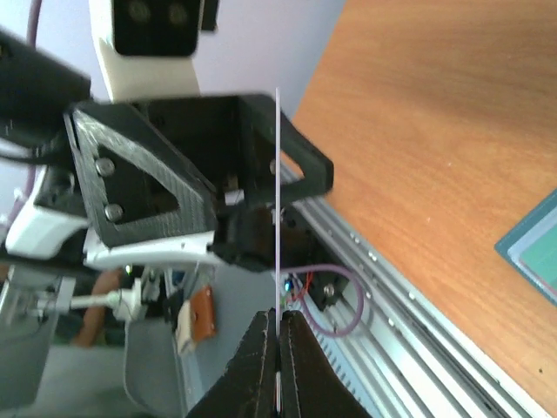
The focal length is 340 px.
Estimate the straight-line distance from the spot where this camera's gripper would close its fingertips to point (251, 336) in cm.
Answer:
2.1

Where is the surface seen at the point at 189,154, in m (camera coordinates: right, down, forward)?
(-0.047, -0.028, 0.185)

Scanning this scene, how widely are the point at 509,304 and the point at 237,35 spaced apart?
589 mm

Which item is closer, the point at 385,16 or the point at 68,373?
the point at 385,16

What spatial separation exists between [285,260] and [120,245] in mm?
339

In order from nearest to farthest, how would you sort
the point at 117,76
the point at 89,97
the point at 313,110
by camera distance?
the point at 117,76 → the point at 89,97 → the point at 313,110

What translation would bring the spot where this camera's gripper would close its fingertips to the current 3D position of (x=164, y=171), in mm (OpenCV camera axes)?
(-39, -46, 23)

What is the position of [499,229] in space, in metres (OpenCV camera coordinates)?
(0.195, 0.020, 0.295)

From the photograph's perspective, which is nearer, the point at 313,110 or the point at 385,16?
the point at 385,16

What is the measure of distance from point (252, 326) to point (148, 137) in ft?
0.273

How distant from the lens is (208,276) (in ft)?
2.746

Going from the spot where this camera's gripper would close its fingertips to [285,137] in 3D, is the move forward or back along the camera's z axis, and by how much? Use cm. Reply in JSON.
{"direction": "forward", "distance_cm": 6.4}

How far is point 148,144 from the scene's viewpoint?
0.406 feet

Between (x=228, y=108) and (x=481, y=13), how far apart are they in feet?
1.093

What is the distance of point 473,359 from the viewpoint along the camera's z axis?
291 mm

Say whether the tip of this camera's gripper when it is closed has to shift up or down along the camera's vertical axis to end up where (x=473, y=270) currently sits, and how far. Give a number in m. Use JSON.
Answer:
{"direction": "down", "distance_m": 0.024}

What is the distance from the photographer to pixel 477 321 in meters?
0.295

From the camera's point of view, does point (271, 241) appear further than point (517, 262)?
Yes

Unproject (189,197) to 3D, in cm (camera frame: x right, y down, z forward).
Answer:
(-2.9, -0.3, 11.3)

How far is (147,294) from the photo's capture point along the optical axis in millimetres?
1297

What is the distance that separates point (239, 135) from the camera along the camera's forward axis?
0.197 meters

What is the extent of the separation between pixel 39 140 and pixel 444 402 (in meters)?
0.380

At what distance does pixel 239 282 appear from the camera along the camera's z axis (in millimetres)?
688

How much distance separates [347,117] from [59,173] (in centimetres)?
39.1

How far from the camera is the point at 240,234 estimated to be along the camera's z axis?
423 mm

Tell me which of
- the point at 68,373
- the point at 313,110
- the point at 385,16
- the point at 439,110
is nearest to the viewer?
the point at 439,110

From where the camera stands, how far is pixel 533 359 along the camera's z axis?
0.255 meters
